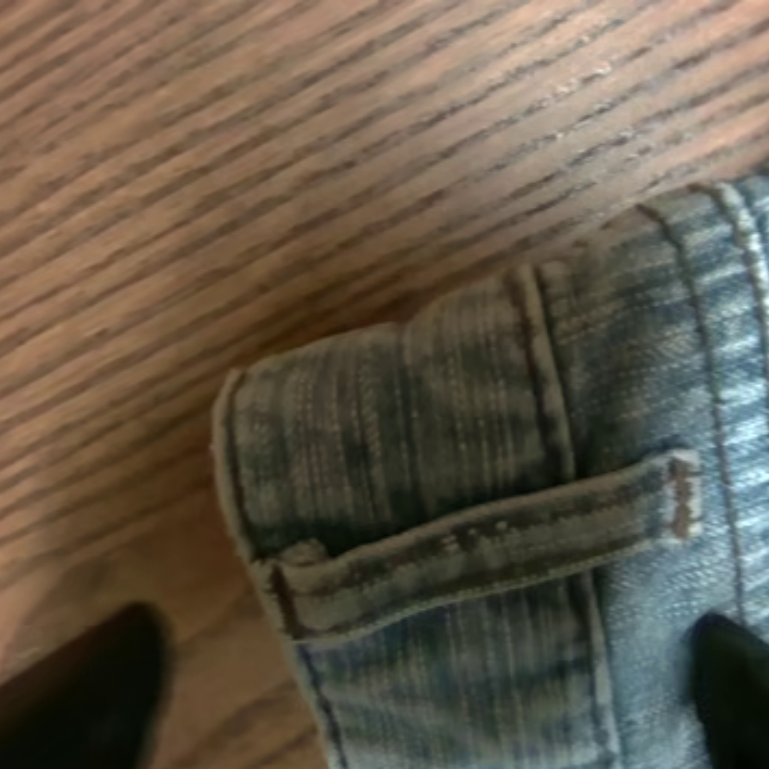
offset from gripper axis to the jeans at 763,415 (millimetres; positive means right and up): [44, 29]
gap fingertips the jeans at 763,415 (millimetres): 54
